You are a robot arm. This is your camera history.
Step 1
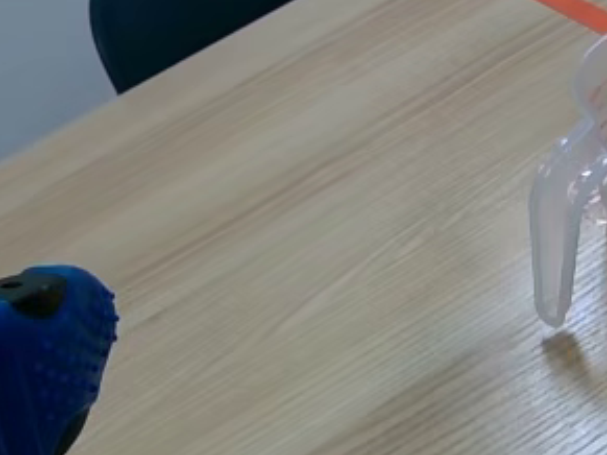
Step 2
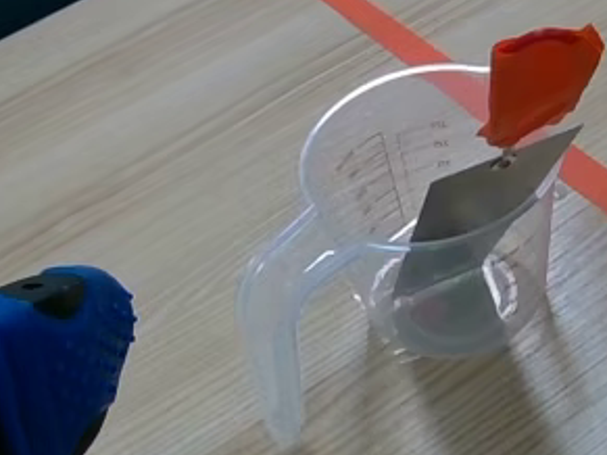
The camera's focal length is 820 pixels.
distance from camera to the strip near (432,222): 25.3 cm
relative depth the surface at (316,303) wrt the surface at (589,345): 4.9 cm
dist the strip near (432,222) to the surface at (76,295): 16.5 cm
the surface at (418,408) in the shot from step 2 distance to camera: 31.4 cm
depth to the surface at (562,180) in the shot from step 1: 34.0 cm
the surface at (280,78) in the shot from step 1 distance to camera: 60.8 cm
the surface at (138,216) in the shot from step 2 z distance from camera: 43.2 cm
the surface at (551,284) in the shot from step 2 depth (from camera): 33.7 cm
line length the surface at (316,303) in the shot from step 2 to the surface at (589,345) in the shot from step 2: 11.8 cm
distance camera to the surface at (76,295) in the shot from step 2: 10.3 cm
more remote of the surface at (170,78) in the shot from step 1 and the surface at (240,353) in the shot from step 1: the surface at (170,78) in the shot from step 1
